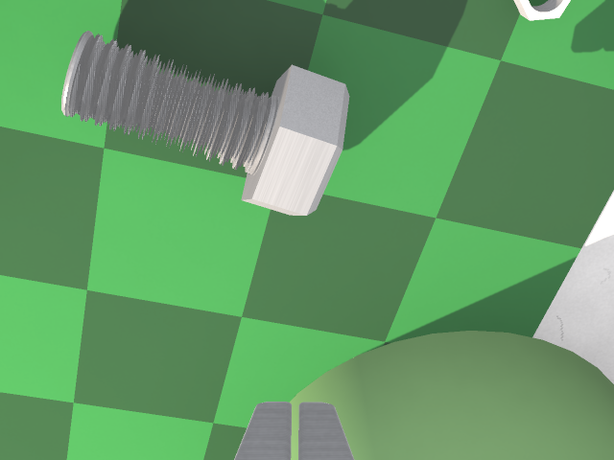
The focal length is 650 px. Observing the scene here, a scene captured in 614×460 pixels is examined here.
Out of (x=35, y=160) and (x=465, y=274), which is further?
(x=465, y=274)

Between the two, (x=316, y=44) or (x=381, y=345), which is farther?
(x=381, y=345)

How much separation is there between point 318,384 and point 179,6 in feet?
0.321

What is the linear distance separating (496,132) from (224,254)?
2.58 inches

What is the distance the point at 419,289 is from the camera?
15.8 cm

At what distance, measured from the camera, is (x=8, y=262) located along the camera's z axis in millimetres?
148

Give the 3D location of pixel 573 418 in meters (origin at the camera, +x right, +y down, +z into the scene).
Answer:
(0.058, 0.041, 0.144)

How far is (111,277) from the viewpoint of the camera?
0.152m

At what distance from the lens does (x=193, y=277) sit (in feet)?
0.501

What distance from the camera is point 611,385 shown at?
173mm

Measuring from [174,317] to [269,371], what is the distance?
0.029 m

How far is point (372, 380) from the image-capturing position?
0.158 metres

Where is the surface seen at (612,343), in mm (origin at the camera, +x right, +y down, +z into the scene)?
(81, 30, 174)

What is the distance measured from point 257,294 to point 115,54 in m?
0.067

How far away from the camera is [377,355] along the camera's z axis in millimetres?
165

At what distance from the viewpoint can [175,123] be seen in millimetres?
116

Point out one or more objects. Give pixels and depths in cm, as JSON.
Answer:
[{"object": "bolt", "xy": [247, 127], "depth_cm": 11.6}]
